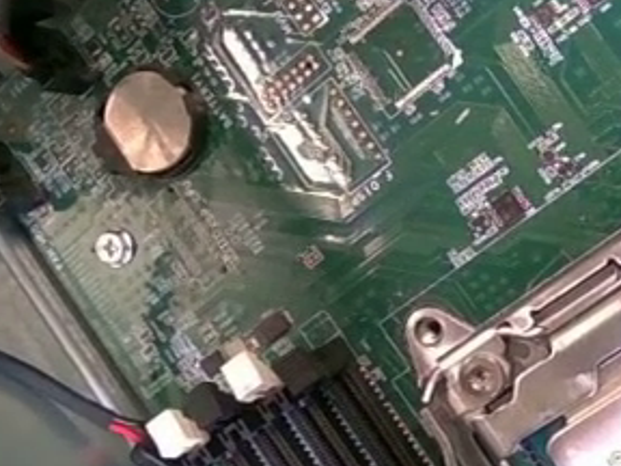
the spot at <227, 434> observed depth (millimetres):
166
the spot at <302, 80> distance from the spot at <42, 160> (millimetres):
62
camera depth of the spot at <143, 145> (millimetres):
178
the spot at <42, 160> distance from viewpoint (millimetres):
192
direct distance the spot at <177, 210>–the spot at <143, 145> (millimetres):
14
